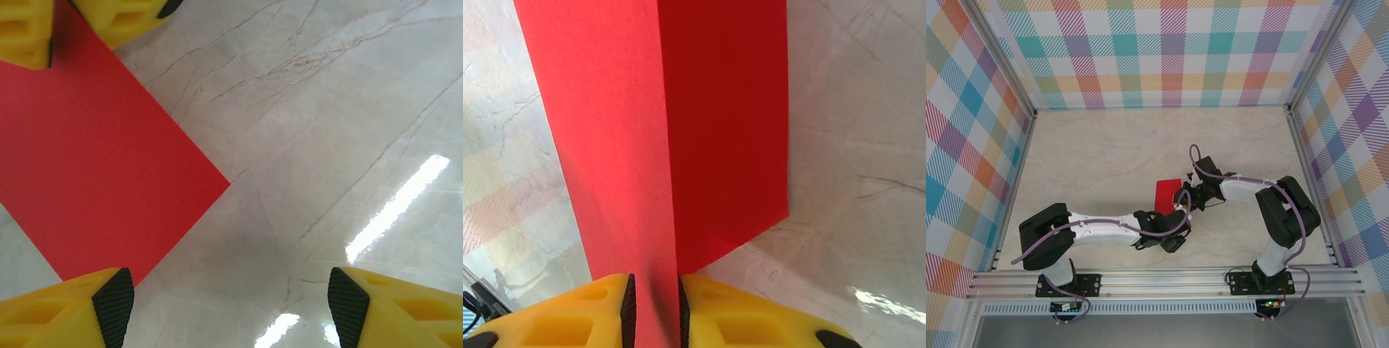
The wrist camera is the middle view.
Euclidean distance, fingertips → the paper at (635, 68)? 2.3 in
